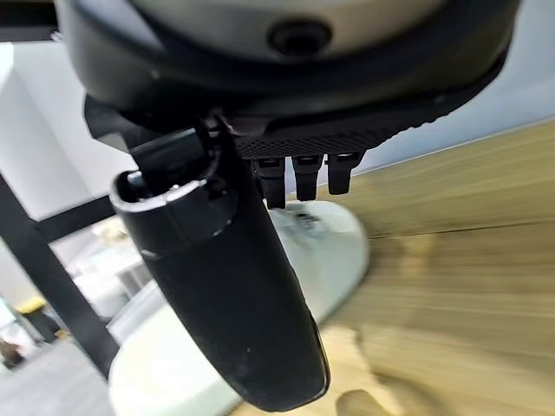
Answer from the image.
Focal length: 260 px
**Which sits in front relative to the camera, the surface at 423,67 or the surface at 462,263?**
The surface at 423,67

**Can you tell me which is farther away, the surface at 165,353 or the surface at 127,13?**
The surface at 165,353

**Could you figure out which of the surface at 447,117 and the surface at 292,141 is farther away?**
The surface at 447,117

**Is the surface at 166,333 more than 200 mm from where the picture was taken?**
Yes

